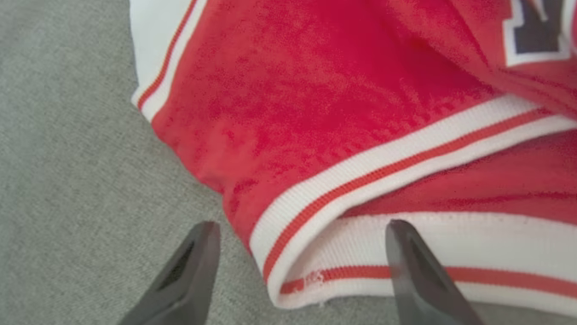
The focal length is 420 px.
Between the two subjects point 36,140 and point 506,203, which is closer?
point 506,203

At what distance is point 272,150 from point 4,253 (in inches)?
4.63

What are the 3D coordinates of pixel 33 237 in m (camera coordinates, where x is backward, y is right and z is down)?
(-0.162, -0.096, 0.029)

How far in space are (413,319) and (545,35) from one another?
6.5 centimetres

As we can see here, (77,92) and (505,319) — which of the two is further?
(77,92)

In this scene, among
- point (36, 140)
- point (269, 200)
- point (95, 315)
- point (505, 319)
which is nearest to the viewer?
point (505, 319)

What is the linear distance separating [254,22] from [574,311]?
115 mm

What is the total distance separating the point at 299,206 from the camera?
110mm

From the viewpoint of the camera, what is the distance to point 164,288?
0.085 m

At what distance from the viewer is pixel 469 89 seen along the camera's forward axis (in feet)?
0.367

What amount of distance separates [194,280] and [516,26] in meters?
0.089

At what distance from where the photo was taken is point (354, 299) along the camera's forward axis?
0.353ft

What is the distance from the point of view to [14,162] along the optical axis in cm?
18.3

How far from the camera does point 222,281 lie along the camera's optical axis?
0.407ft

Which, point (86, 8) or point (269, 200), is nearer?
point (269, 200)

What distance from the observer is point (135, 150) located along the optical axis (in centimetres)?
15.8

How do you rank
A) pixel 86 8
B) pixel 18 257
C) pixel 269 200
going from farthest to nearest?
pixel 86 8 → pixel 18 257 → pixel 269 200

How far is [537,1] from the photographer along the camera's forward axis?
8.0 centimetres

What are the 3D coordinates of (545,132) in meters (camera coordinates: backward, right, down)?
(-0.101, 0.064, -0.007)

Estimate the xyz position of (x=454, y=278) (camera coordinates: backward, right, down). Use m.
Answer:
(-0.100, 0.041, 0.029)

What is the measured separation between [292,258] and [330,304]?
0.017 meters

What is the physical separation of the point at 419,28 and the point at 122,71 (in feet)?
0.404

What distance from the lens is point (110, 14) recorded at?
0.659 feet
